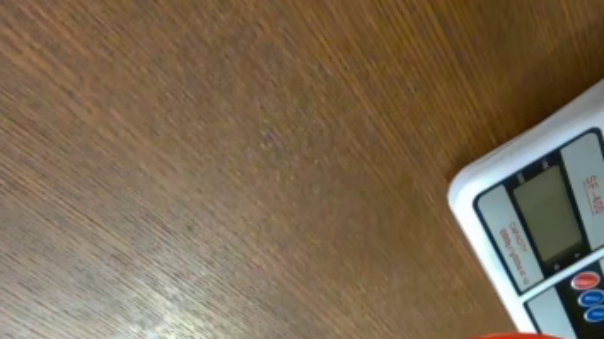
Input: Give me the width of the display at pixel column 541, row 195, please. [cm]
Output: Roughly 2.1 cm.
